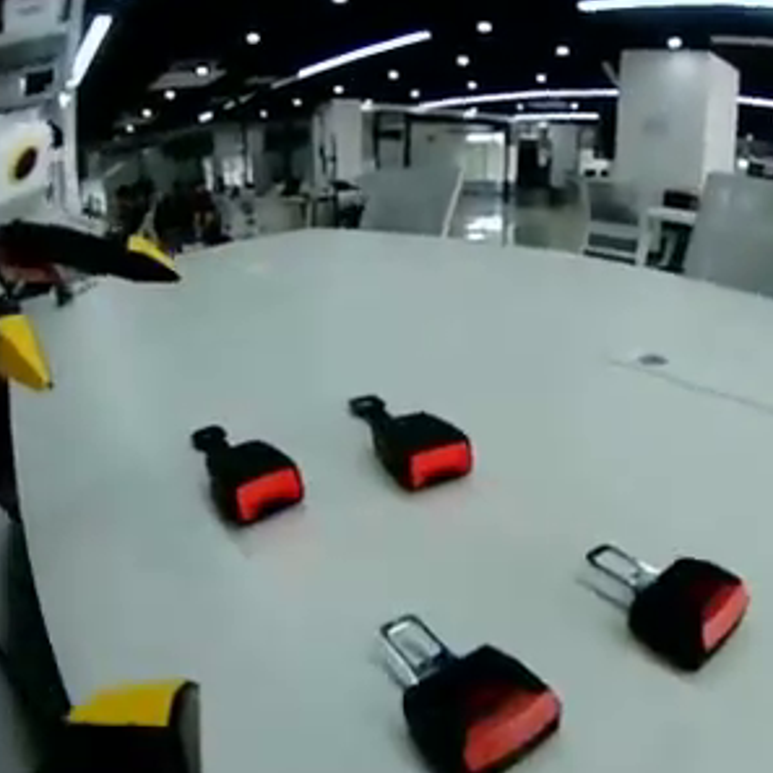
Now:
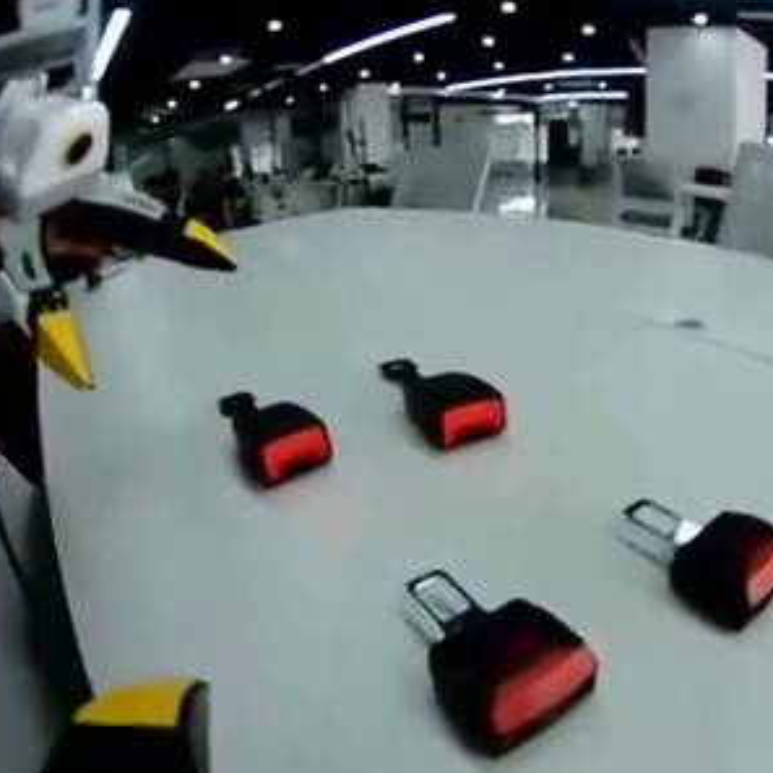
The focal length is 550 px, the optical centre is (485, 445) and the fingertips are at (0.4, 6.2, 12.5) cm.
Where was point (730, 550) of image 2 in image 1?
[686, 596]
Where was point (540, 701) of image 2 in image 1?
[508, 741]
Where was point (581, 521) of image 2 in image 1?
[545, 565]
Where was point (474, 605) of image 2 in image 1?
[445, 650]
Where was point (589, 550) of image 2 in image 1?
[552, 594]
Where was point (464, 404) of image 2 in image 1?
[432, 448]
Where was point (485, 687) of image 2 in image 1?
[457, 728]
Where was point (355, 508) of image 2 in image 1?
[326, 550]
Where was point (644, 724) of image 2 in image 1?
[607, 762]
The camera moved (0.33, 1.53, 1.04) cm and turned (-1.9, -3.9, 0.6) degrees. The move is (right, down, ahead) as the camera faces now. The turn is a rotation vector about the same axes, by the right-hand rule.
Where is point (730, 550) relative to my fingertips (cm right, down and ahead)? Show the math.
In image 1: (686, 596)
Lens distortion: too large to triangulate
Depth ≈ 22.0 cm
Right of the camera ≈ 10.6 cm
Down from the camera ≈ 4.6 cm
From the fingertips = (right, down, depth) - fingertips = (10.6, 4.6, 22.0) - (0.4, 6.2, 12.5) = (10.2, -1.6, 9.5) cm
If I closed now, would that point be between the fingertips? no
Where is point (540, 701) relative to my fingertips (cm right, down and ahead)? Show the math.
In image 1: (508, 741)
Lens distortion: too large to triangulate
Depth ≈ 17.0 cm
Right of the camera ≈ 1.8 cm
Down from the camera ≈ 8.6 cm
From the fingertips = (right, down, depth) - fingertips = (1.8, 8.6, 17.0) - (0.4, 6.2, 12.5) = (1.4, 2.4, 4.5) cm
If I closed now, would that point be between the fingertips? no
